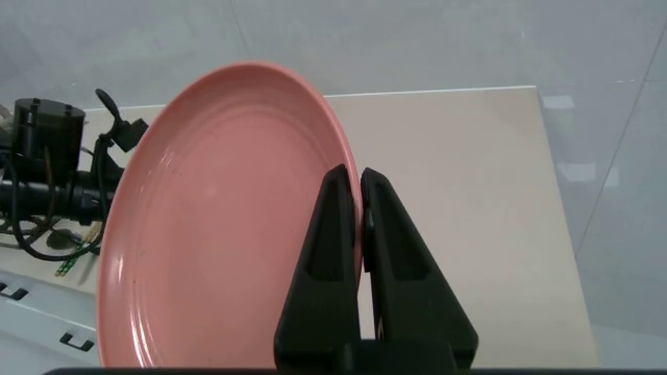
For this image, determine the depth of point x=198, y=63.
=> 88.2 cm
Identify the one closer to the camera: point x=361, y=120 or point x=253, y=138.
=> Point x=253, y=138
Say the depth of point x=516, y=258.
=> 37.5 cm
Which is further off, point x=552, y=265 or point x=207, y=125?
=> Point x=552, y=265
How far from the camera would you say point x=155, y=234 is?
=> 18.7 cm
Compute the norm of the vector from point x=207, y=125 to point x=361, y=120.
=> 53.8 cm
